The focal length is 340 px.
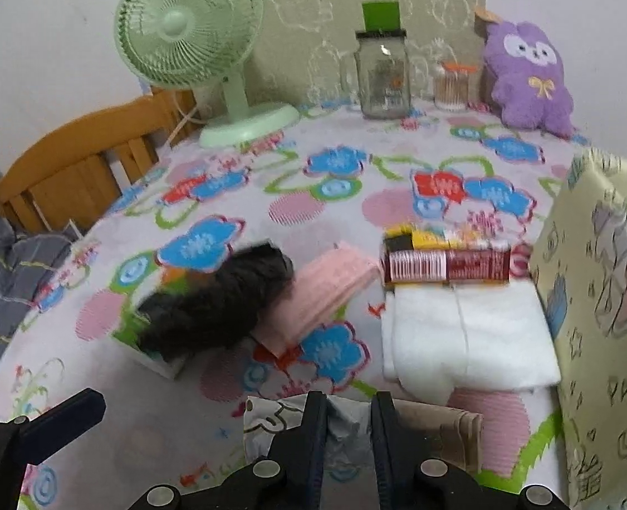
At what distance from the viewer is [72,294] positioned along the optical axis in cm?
28.6

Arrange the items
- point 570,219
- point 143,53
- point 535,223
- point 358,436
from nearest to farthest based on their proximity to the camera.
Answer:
point 358,436 < point 570,219 < point 535,223 < point 143,53

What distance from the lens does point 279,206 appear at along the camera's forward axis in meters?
0.315

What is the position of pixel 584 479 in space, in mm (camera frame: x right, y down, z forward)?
(108, 84, 81)

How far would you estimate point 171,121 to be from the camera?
626mm

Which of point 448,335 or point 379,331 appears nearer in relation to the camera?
point 448,335

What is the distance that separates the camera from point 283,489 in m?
0.065

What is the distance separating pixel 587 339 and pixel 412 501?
4.06 inches

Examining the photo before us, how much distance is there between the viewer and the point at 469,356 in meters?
0.136

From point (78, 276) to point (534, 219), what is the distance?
0.443 meters

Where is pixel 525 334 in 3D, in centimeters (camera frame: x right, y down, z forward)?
(10.3, 3.5, 14.1)

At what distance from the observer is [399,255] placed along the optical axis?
180 millimetres

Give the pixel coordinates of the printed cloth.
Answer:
(348, 428)

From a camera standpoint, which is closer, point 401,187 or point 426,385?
point 426,385

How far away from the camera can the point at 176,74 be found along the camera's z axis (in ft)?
1.309

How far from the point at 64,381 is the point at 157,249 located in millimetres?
149

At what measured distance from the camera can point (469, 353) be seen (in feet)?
0.450

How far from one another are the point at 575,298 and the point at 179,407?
0.694 ft
